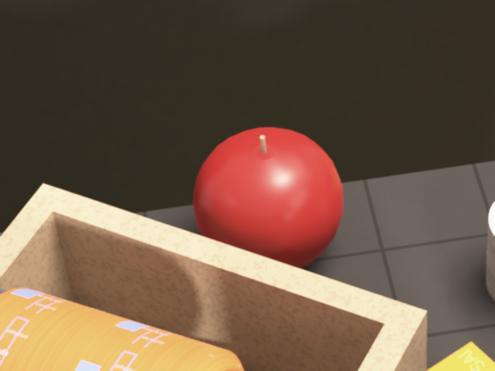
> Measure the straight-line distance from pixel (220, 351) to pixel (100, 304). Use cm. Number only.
16.6
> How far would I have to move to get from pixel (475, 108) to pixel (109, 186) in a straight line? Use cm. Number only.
29.2
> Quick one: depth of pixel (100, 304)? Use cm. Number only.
82.2
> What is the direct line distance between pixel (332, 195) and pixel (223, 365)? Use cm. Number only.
17.3
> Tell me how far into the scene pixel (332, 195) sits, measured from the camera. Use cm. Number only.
81.4
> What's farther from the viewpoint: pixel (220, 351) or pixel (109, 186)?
pixel (109, 186)
